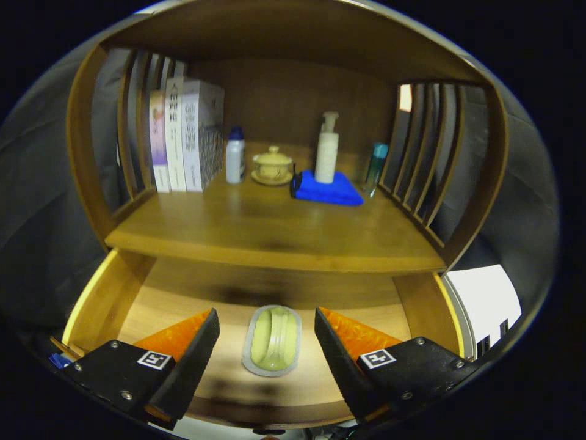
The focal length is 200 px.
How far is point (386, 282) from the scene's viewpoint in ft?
1.187

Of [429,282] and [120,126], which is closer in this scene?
[120,126]

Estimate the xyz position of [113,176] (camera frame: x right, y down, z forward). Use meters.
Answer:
(-0.712, -0.219, 0.545)

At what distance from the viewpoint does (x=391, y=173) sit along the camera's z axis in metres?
0.475

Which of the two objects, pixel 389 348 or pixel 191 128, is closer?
pixel 389 348

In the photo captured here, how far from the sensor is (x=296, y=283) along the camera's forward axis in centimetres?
33.7

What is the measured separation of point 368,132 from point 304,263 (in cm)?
44.1

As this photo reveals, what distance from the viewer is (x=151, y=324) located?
20.6 cm

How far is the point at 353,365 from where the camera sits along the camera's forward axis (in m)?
0.065

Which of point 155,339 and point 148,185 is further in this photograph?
point 148,185

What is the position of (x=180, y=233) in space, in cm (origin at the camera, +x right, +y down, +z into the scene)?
(-15.3, 2.1, 24.3)

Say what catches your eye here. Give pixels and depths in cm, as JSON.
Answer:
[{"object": "folded blue cloth", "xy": [328, 191], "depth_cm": 39.0}, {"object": "saucer", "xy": [272, 182], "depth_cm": 40.6}, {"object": "open drawer", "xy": [108, 299], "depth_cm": 16.3}, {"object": "teal bottle", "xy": [375, 164], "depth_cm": 42.4}, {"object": "white bottle", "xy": [234, 155], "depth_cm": 35.8}, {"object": "pump bottle", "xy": [326, 150], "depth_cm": 40.8}]

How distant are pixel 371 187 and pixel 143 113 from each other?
0.513 metres

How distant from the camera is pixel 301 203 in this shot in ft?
1.217

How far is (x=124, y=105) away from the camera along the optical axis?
0.545 feet

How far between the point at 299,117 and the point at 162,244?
0.433 m

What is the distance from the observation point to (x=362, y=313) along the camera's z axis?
0.294 meters

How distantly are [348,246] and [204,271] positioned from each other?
0.251 meters
